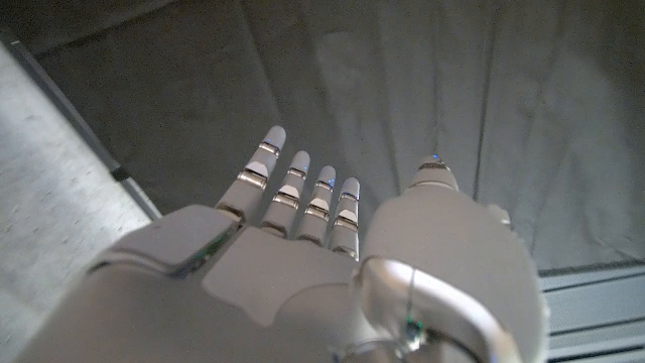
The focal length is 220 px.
**Question:** Farther one, the spot at (400, 23) or the spot at (395, 185)?
**Answer:** the spot at (395, 185)

**Question:** please estimate depth for the spot at (556, 305)
Round it.
**Answer:** roughly 0.66 m

**Question:** does the spot at (453, 41) exceed 0.2 m in distance from the camera
Return a boolean.
**Answer:** true

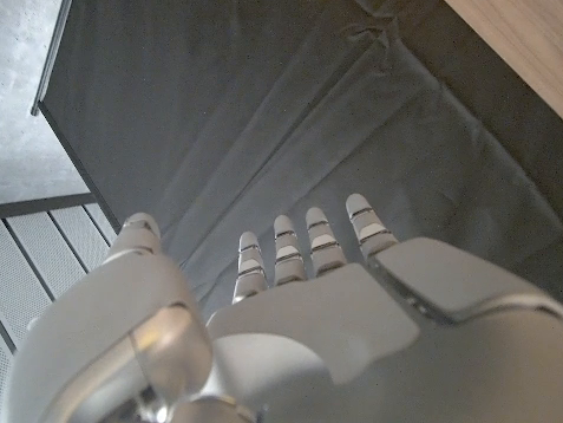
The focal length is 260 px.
**Question:** Farther one, the spot at (530, 121) or the spot at (149, 196)?
**Answer:** the spot at (149, 196)

**Question:** please estimate depth for the spot at (329, 57)
Round it.
**Answer:** roughly 0.49 m

**Question:** does the spot at (209, 206) exceed 0.3 m in distance from the camera
Return a boolean.
**Answer:** true

